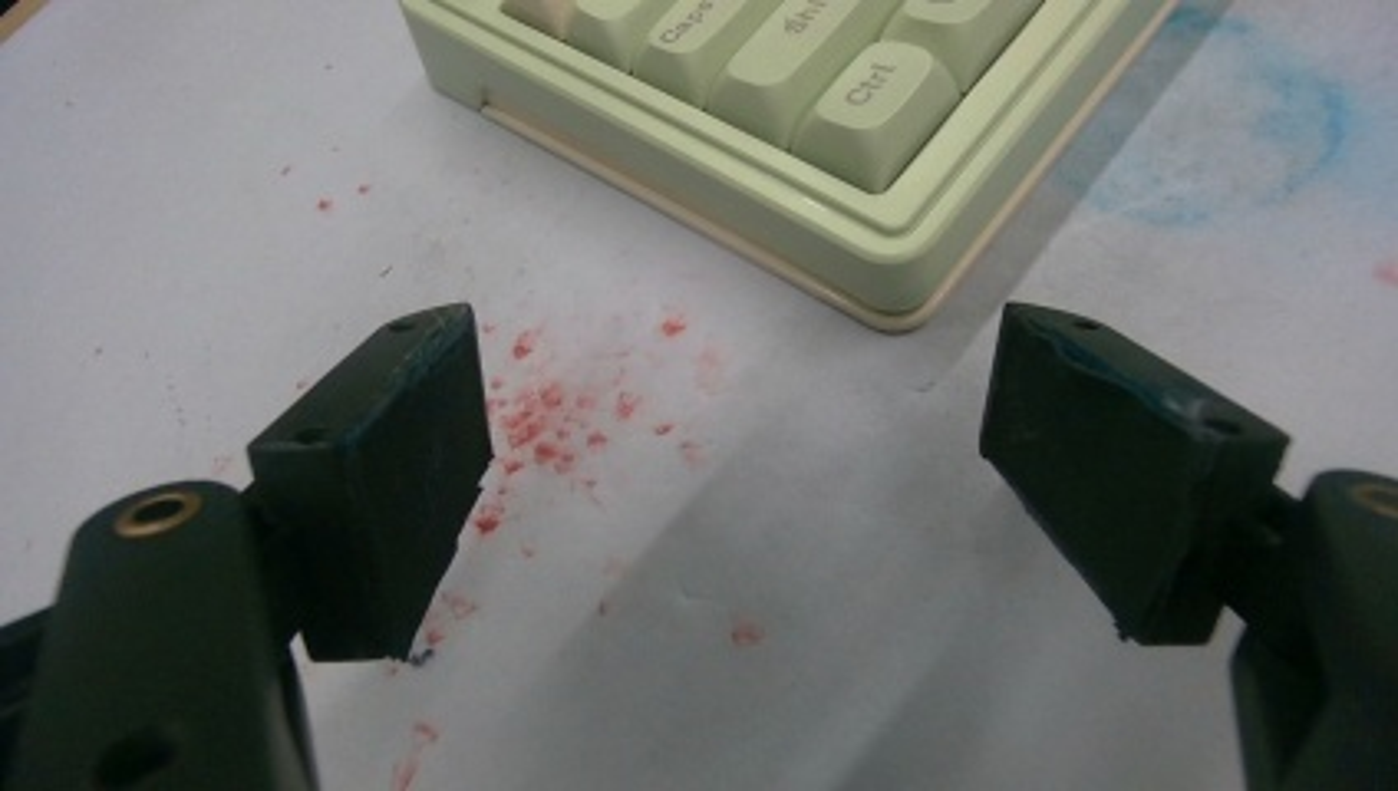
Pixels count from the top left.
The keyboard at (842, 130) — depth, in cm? 10.9 centimeters
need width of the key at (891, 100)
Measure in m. 0.022 meters
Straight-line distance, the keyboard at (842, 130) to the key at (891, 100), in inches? 0.3 inches
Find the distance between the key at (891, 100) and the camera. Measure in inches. 4.2 inches
